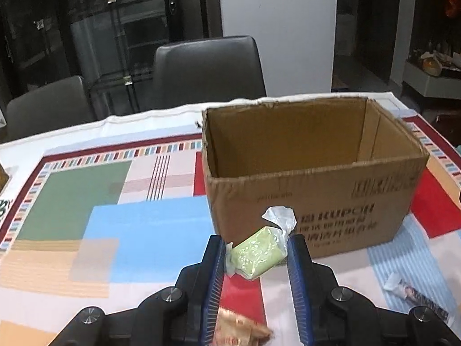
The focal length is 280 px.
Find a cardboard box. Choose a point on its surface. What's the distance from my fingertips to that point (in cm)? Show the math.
Where the fingertips would meet: at (255, 245), depth ≈ 13.1 cm
Cardboard box: at (272, 158), depth ≈ 39.6 cm
Forward = object depth - fingertip depth = 39.6 - 13.1 = 26.5 cm
Right of the fingertips ≈ 2.4 cm
Down from the fingertips ≈ -5.6 cm
Total distance = sqrt(forward^2 + right^2 + down^2) = sqrt(26.5^2 + 2.4^2 + (-5.6)^2) = 27.2 cm
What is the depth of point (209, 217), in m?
0.397
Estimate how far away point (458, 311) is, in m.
0.247
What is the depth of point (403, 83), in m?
2.306
